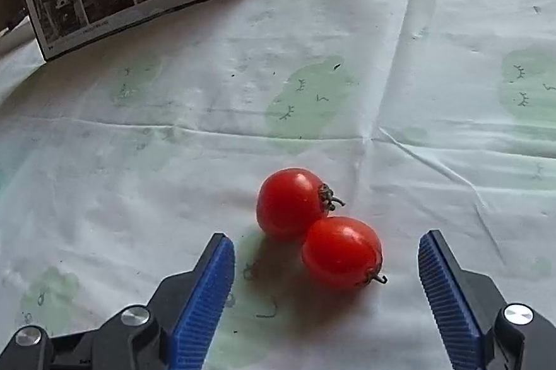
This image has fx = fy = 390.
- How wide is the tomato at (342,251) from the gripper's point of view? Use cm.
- 2.8 centimetres
